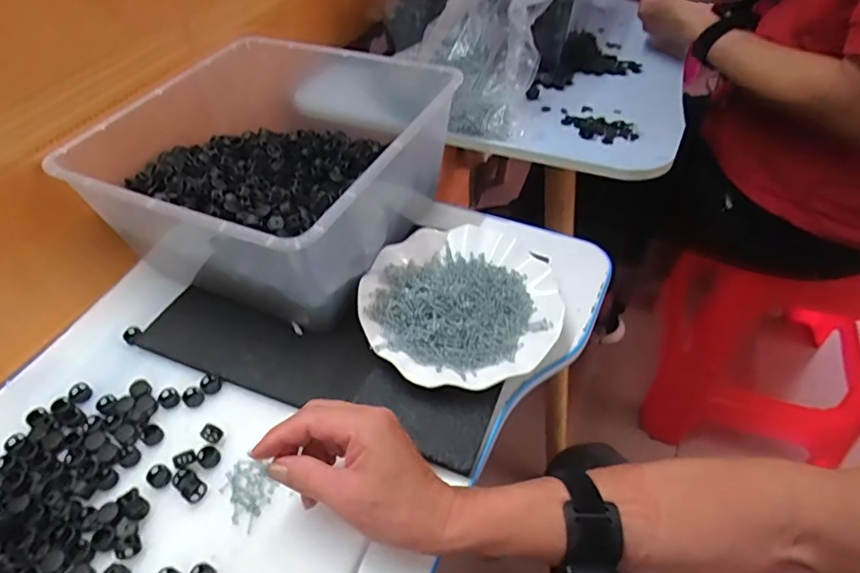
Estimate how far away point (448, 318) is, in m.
0.484
